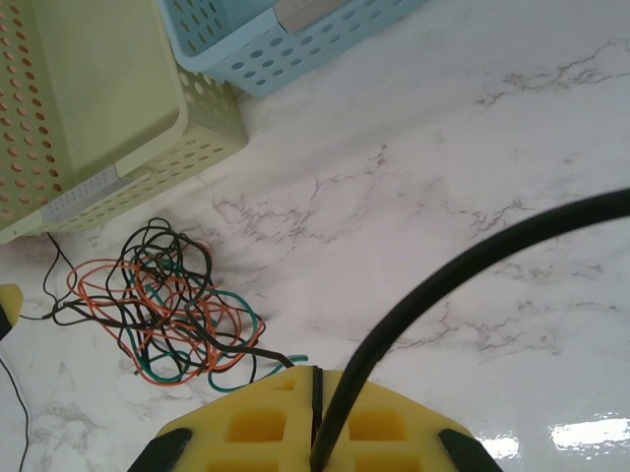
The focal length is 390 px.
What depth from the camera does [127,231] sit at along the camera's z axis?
0.356 meters

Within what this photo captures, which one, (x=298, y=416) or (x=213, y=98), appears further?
(x=213, y=98)

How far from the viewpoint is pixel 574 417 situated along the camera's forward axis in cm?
22.3

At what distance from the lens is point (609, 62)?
0.716 feet

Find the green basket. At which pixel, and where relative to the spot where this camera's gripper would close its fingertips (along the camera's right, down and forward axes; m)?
(89,108), offset (-0.218, -0.161, 0.278)

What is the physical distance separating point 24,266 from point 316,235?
339 millimetres

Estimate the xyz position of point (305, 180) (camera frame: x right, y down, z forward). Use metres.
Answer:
(-0.007, -0.044, 0.289)

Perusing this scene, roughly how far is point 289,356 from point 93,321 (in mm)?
212

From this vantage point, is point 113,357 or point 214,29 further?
point 113,357

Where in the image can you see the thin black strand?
[472, 261]

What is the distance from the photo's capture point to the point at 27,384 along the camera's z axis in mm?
410

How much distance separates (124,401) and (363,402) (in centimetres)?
36.1

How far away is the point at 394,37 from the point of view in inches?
10.39

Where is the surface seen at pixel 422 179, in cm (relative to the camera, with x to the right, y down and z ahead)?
(7.1, -3.9, 25.7)

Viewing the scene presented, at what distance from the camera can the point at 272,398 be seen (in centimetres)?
7.4

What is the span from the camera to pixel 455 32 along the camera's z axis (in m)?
0.249

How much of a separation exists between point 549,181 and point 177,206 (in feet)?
0.912

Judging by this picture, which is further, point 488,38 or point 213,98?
point 213,98

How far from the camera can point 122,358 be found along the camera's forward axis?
1.173 ft

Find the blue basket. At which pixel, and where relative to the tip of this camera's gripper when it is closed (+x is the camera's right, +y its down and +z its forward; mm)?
(285, 29), offset (-16, -148, 114)
